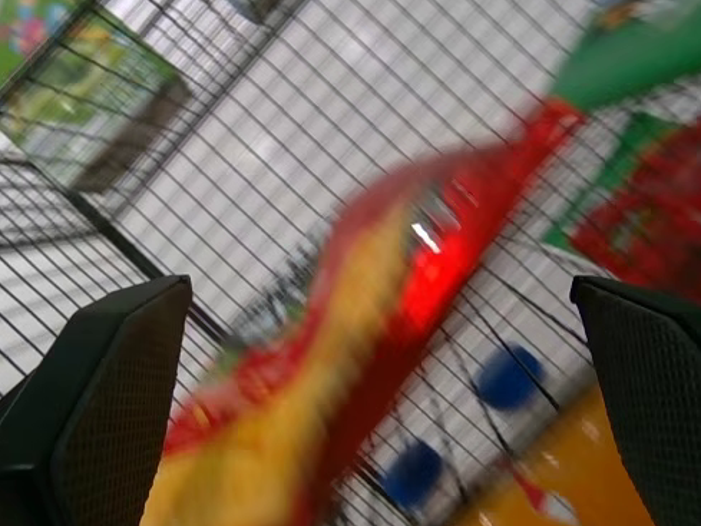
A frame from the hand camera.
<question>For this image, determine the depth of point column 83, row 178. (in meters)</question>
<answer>0.264 meters</answer>
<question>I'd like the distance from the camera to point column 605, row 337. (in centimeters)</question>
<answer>9.9 centimeters</answer>
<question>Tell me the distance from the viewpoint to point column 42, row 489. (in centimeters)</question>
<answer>5.8 centimeters</answer>
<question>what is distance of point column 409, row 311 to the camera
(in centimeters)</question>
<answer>9.3 centimeters</answer>
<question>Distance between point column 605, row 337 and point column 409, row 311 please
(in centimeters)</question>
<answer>3.5 centimeters</answer>
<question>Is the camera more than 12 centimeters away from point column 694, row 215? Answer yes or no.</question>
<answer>yes</answer>
